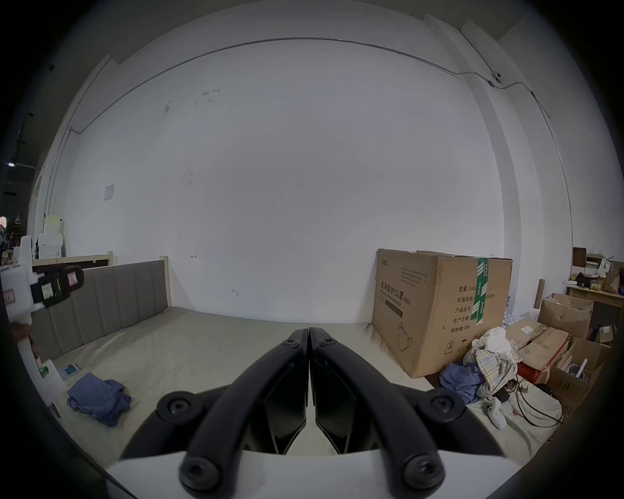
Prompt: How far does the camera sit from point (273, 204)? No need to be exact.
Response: 114 cm

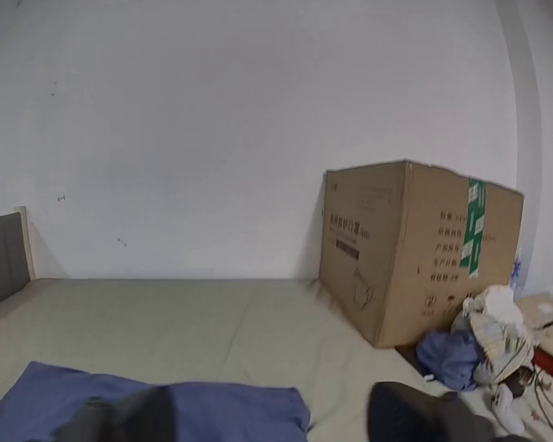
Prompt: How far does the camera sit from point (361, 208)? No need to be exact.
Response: 82 cm

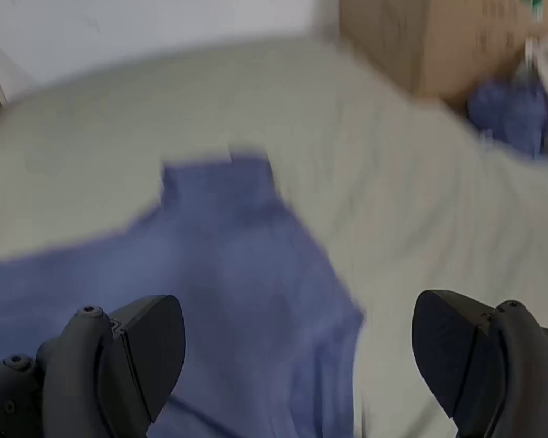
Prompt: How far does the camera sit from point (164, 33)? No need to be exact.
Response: 90 cm

